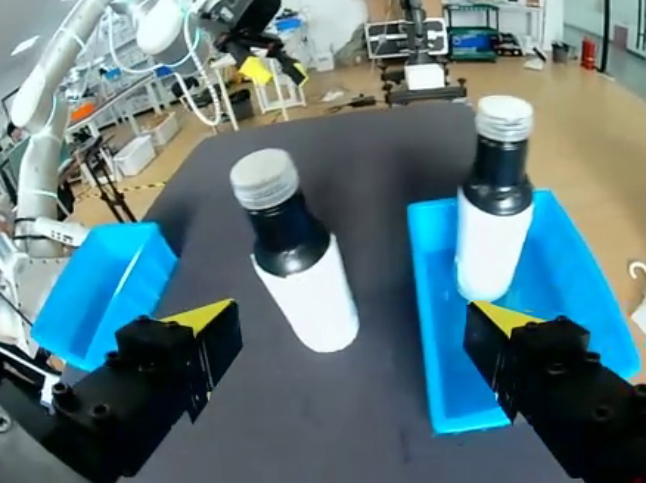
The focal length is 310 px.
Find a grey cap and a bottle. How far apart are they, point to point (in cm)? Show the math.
Grey cap: at (263, 177), depth ≈ 17.2 cm
Bottle: at (297, 256), depth ≈ 20.3 cm
Gap in the image plane ≈ 5.3 cm
Depth gap = 20.3 − 17.2 = 3.1 cm
Total distance = √(gap in the image plane² + depth gap²) = √(5.3² + 3.1²) = 6.1 cm
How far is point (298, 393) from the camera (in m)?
0.24
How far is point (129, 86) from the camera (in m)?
2.44
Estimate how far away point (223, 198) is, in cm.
50.6
